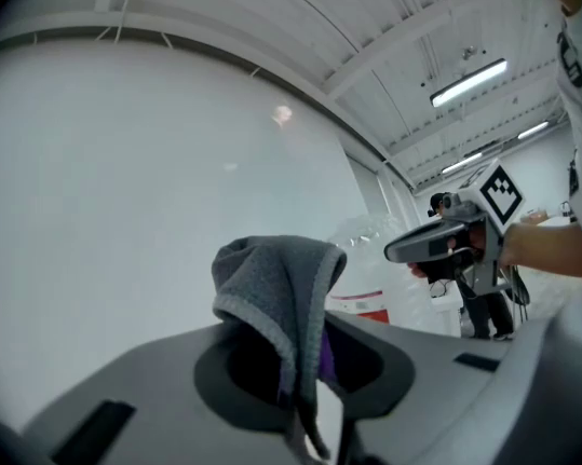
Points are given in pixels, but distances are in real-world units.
(1) Determine the distance from the point at [283, 104] to the point at [188, 150].
Solution: ~931 millimeters
(2) distance camera the point at [189, 166]
Solution: ~519 millimeters
(3) distance camera the point at [375, 201]
Solution: ~2103 millimeters
(4) Say the depth of the point at [314, 290].
Solution: ~69 millimeters
(5) Is the point at [188, 150] more than 300 millimeters from where the picture was taken?
Solution: yes
(6) How far is the point at [160, 302] from me, looking through this camera?
Solution: ~358 millimeters
(7) From where this photo was taken, how far away is the point at [185, 190]?
Solution: ~491 millimeters
(8) Could you estimate how far the point at [283, 104] is from the camera?
Solution: ~1070 millimeters
